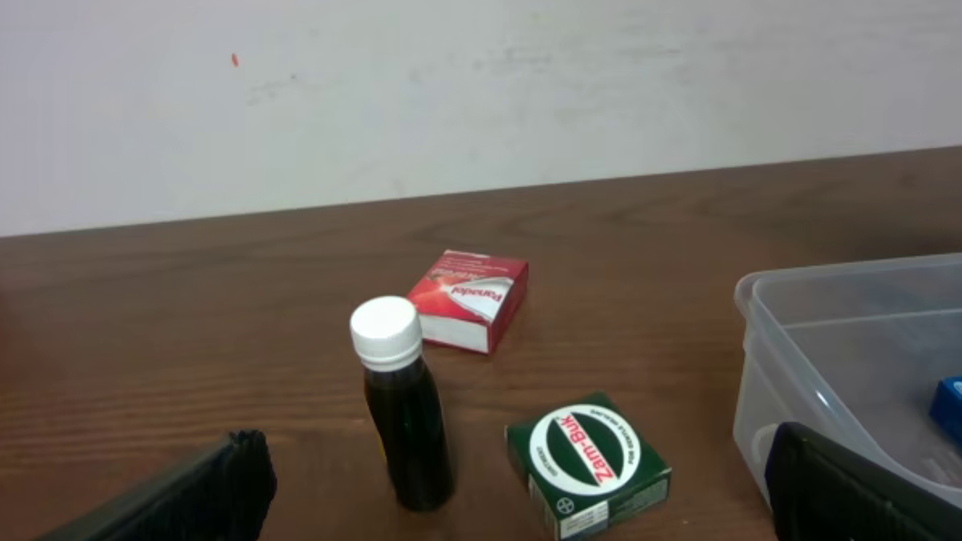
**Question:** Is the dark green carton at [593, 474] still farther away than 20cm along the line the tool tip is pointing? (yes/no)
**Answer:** No.

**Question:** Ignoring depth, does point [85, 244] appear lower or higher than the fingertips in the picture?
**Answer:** In the picture, point [85, 244] appears higher than the fingertips.

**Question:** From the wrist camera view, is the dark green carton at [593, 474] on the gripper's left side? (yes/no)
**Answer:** No.

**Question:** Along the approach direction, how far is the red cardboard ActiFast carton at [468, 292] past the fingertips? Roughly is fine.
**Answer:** That'd be 0.26m.

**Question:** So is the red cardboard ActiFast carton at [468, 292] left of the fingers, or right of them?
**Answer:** Left, I think.

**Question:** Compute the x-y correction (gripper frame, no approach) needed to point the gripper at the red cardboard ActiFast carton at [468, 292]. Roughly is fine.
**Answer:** It's 0.03m left and 0.11m down in the gripper's frame.

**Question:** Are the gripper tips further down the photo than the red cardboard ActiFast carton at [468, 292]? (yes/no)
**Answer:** Yes.

